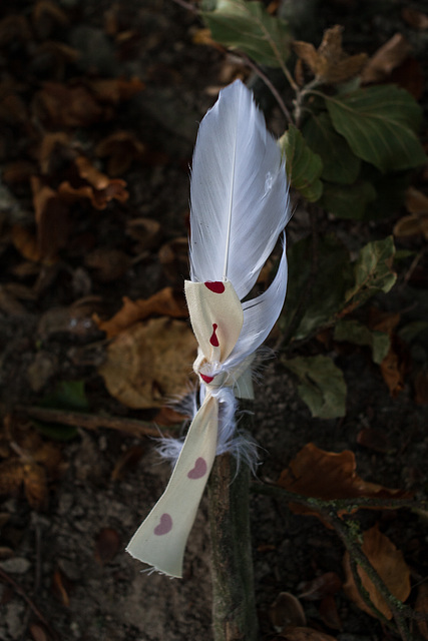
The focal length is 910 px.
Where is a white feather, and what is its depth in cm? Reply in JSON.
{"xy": [235, 193], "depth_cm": 30.5}
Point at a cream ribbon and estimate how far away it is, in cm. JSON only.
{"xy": [202, 429], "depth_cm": 30.0}
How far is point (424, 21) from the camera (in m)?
0.460
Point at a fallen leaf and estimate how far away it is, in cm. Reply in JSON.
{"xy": [329, 478], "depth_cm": 34.1}
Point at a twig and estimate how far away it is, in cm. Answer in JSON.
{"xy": [92, 421], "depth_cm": 37.5}
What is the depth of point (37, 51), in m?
0.479
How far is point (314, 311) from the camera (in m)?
0.367
